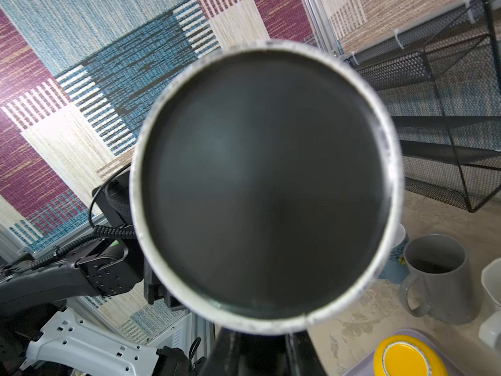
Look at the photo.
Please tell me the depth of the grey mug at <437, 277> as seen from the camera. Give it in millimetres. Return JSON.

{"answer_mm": 315}

